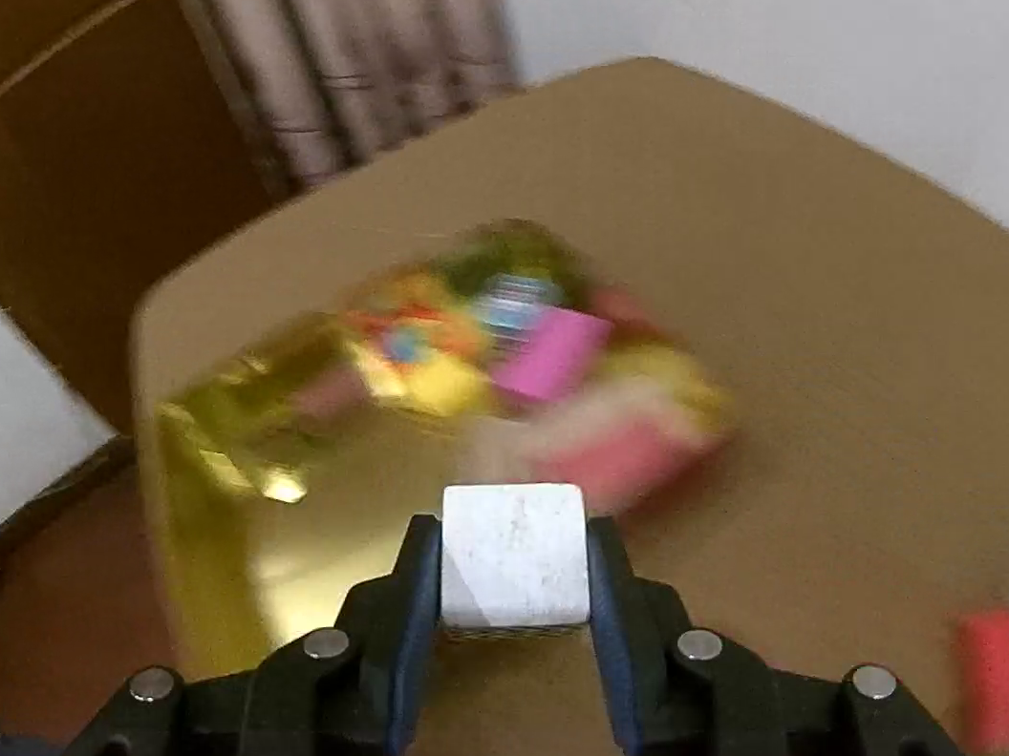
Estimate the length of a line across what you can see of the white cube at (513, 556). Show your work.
Real span ~ 3.0 cm
Endpoints: (512, 484), (515, 633)
Span in pixels = sqrt((515 - 512)**2 + (633 - 484)**2) = 149 px
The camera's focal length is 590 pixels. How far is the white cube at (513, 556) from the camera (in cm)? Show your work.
Distance = focal length * real span / span in pixels = 590 * 3.0 / 149 = 11.9 cm
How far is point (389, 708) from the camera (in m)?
0.071
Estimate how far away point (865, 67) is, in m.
0.388
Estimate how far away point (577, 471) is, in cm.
25.0
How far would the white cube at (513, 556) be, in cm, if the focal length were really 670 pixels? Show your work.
Distance = focal length * real span / span in pixels = 670 * 3.0 / 149 = 13.5 cm
